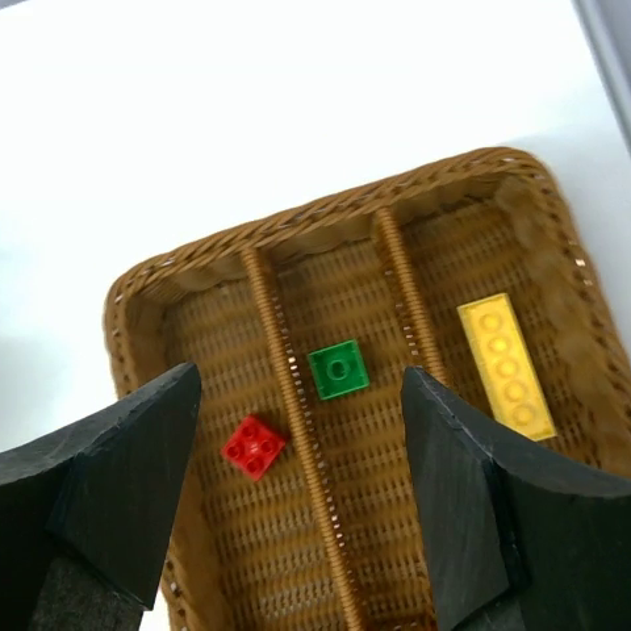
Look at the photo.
After a quarter turn clockwise, is the red arched lego at (255, 446) below or above the long yellow lego at (492, 327)? above
To guide a person at the camera from the long yellow lego at (492, 327) to the red arched lego at (255, 446), do I say go left or right? left
With y pointing up, when moving the mouse from the long yellow lego at (492, 327) to the red arched lego at (255, 446), is the vertical offset positive or negative? negative
